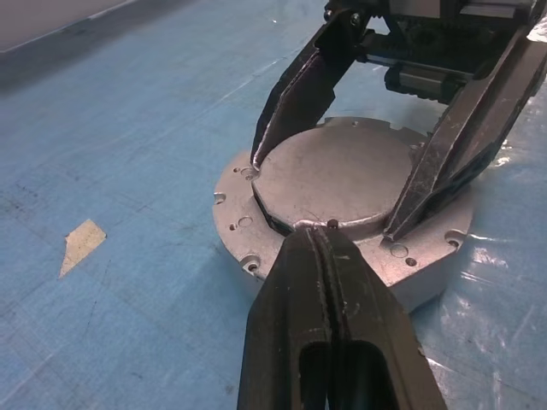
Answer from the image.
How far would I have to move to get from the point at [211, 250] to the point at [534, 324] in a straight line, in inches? approx. 5.1 inches
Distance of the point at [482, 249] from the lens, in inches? approx. 5.3 inches
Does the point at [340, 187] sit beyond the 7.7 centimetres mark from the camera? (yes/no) yes
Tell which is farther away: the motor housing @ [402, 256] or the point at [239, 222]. the point at [239, 222]
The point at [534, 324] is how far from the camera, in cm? approx. 11.3 centimetres
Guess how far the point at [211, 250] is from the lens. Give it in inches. approx. 6.3 inches
